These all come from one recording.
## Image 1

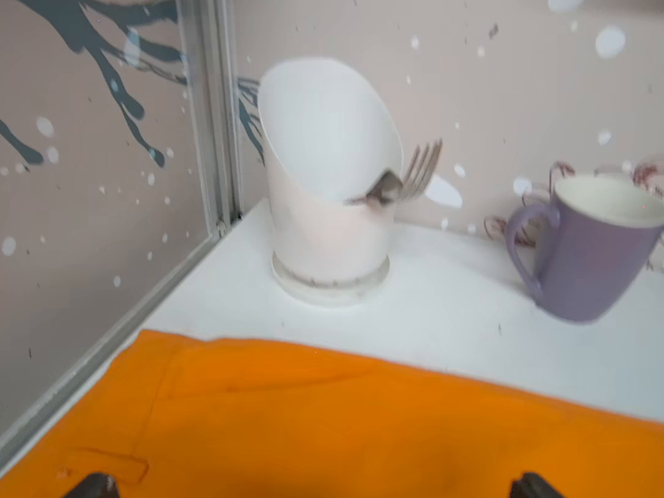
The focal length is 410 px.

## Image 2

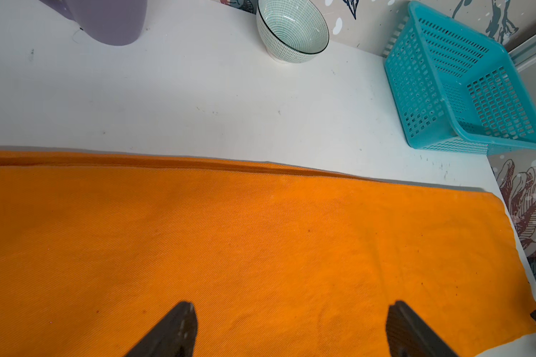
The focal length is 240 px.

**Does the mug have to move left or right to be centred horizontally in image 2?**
Right

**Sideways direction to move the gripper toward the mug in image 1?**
Right

